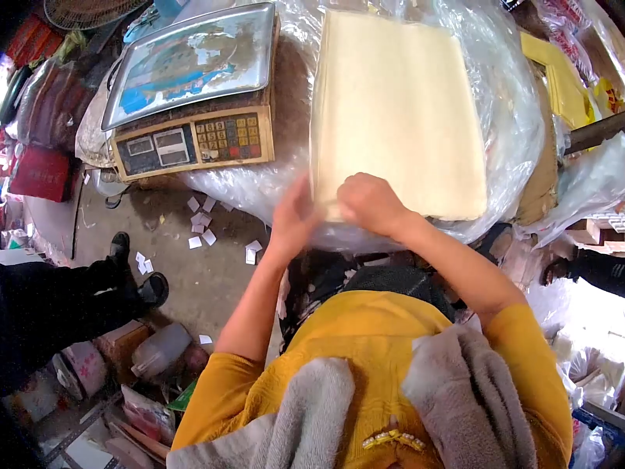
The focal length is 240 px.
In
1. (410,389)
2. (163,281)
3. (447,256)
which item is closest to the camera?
(410,389)

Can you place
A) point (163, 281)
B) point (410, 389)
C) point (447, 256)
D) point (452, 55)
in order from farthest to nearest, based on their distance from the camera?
point (163, 281) > point (452, 55) > point (447, 256) > point (410, 389)

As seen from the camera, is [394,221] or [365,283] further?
[365,283]

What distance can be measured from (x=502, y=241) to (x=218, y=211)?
35.48 inches

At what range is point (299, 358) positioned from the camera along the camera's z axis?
0.25 meters

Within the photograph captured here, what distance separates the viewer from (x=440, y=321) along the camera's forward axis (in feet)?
1.05

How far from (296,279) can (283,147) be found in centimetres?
24.6

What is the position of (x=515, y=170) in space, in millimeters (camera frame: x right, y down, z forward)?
(423, -134, 357)

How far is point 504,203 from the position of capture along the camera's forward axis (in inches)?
14.36

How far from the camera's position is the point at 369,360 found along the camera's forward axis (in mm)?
240

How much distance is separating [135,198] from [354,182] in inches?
37.67

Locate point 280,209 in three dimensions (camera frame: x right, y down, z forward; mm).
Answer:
(-49, -38, 359)

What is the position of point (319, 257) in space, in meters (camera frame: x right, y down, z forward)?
(0.014, 0.045, 0.469)

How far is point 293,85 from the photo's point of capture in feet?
1.32

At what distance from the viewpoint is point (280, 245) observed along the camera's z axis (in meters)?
0.35

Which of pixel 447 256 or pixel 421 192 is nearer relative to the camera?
pixel 447 256

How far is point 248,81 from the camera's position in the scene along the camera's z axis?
293 millimetres

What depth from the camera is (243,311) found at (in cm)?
33.5

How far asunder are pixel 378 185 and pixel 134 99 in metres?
0.45

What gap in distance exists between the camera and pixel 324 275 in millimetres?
465

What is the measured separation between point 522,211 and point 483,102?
0.27m

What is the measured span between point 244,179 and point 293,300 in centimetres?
24.4
